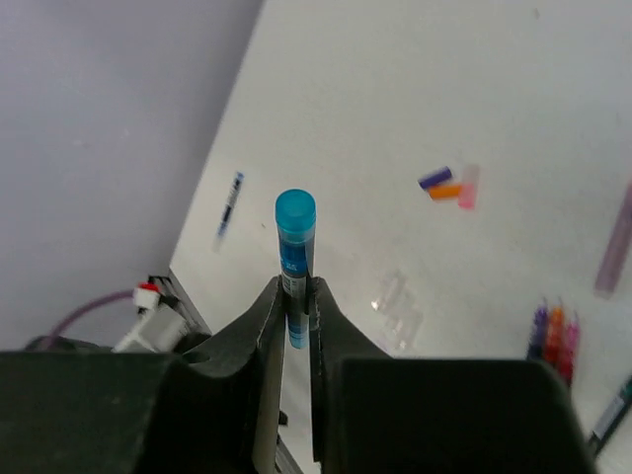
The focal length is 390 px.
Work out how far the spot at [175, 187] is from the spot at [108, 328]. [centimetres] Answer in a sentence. The spot at [175, 187] and the spot at [108, 328] sit about 34.6 centimetres from each other.
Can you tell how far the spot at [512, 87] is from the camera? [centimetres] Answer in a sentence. The spot at [512, 87] sits 34.0 centimetres from the camera.
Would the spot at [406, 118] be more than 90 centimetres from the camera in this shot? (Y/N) N
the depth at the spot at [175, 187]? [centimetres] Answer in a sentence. The z-distance from the camera to the spot at [175, 187] is 79.6 centimetres.
